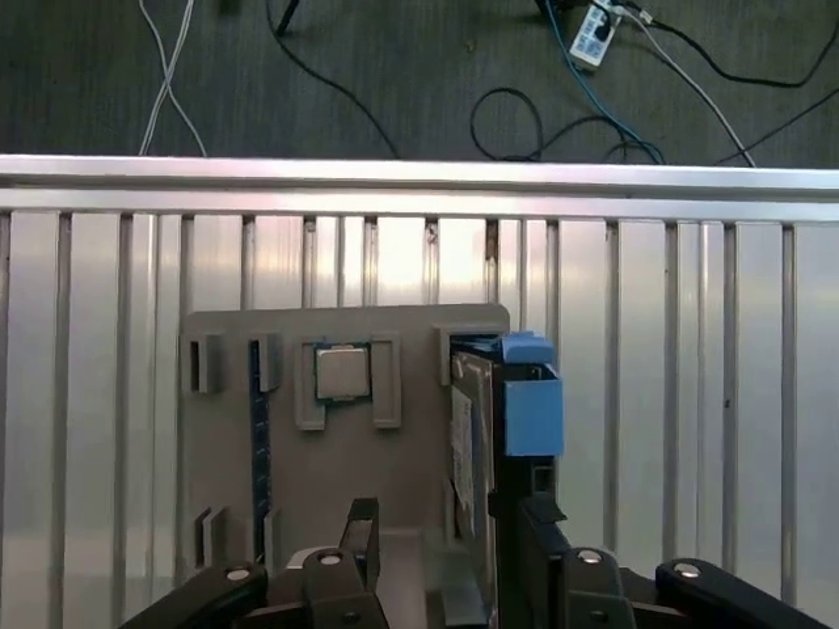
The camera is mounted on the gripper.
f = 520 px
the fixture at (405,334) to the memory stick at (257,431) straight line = 10.7 centimetres
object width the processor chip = 3.2 centimetres
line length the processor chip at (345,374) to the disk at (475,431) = 12.7 centimetres
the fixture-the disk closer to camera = the disk
